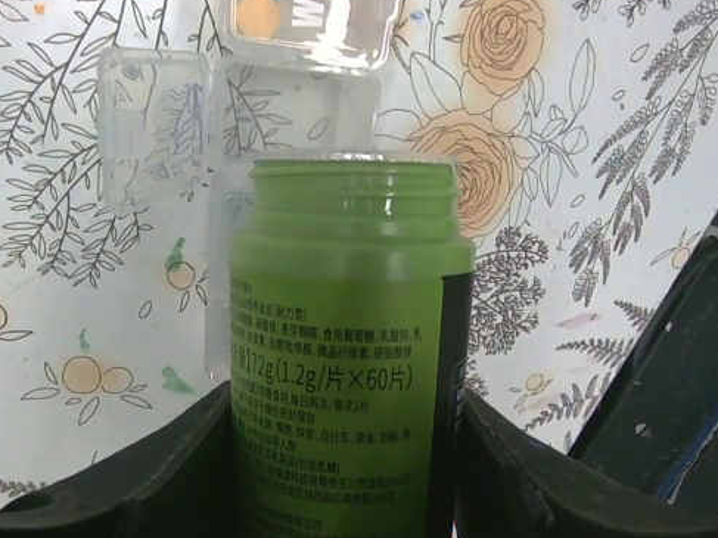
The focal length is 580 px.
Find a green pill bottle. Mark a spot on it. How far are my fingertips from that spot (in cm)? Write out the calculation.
Where the fingertips would meet: pixel (345, 395), depth ≈ 14.9 cm
Green pill bottle: pixel (354, 260), depth ≈ 9.5 cm
Forward = object depth - fingertip depth = 9.5 - 14.9 = -5.4 cm
Right of the fingertips ≈ 0.2 cm
Down from the fingertips ≈ -2.9 cm
Distance = sqrt(forward^2 + right^2 + down^2) = sqrt((-5.4)^2 + 0.2^2 + (-2.9)^2) = 6.1 cm
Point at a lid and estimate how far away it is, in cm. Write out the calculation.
Position in the image: (151, 90)
Opposite edges: (150, 203), (154, 50)
Size in the image = sqrt((154 - 150)^2 + (203 - 50)^2) = 153 px
True size ≈ 3.8 cm
Depth = focal length * true size / size in the image = 580 * 3.8 / 153 = 14.4 cm
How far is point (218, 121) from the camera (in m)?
0.151
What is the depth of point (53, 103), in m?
0.139
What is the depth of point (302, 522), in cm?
10.6
